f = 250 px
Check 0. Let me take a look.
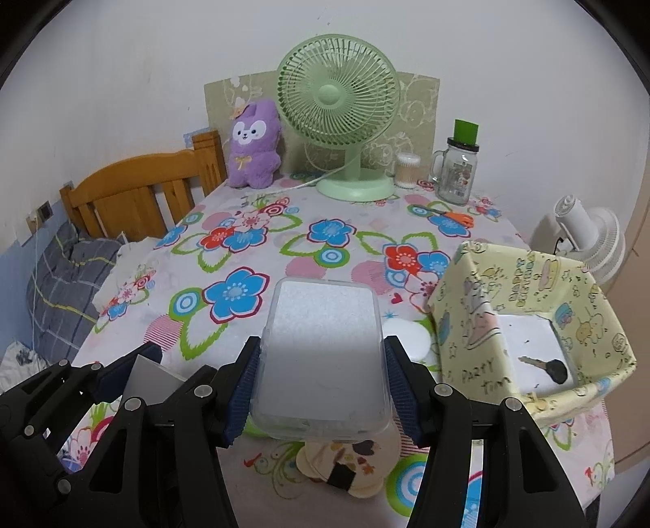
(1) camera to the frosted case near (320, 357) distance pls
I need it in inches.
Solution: 4.1 inches
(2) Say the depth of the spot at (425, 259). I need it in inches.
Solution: 13.1 inches
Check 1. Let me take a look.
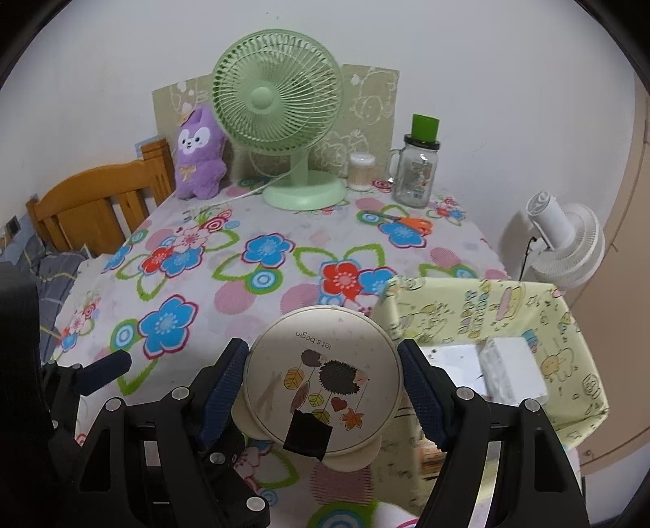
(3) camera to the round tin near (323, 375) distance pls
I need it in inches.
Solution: 4.1 inches
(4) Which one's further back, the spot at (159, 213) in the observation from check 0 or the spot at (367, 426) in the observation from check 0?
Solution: The spot at (159, 213) in the observation from check 0
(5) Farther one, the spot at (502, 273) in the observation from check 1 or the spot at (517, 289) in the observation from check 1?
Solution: The spot at (502, 273) in the observation from check 1
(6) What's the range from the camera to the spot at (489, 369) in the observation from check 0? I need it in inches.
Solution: 4.7 inches
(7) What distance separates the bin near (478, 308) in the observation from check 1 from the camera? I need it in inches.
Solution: 7.4 inches
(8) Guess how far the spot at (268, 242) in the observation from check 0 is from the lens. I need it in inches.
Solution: 14.7 inches
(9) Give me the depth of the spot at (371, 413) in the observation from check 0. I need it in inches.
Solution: 3.4 inches
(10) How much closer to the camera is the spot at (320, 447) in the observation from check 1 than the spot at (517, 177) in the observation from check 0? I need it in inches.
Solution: 17.0 inches
